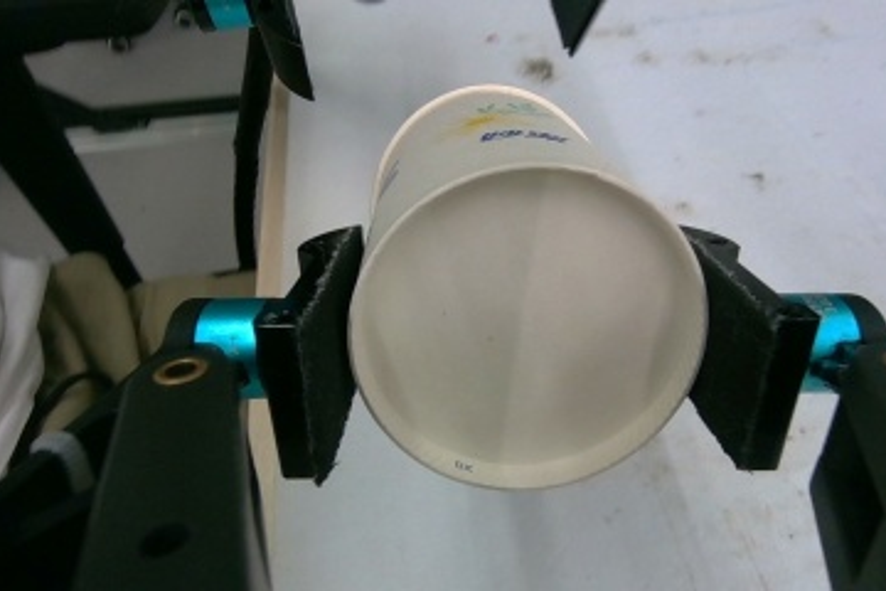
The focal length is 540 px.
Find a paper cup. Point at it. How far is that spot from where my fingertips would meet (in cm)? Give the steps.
Where the fingertips would meet: at (511, 326), depth: about 11.2 cm
Paper cup: at (530, 301), depth: about 8.1 cm
Ahead = object depth - fingertip depth = 8.1 - 11.2 = -3.1 cm
Right of the fingertips: about 0.0 cm
Down from the fingertips: about -0.6 cm
Straight-line distance = sqrt(ahead^2 + right^2 + down^2) = sqrt((-3.1)^2 + 0.0^2 + (-0.6)^2) = 3.2 cm
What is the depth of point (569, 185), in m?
0.075
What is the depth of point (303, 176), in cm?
30.6
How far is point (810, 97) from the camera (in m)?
0.331
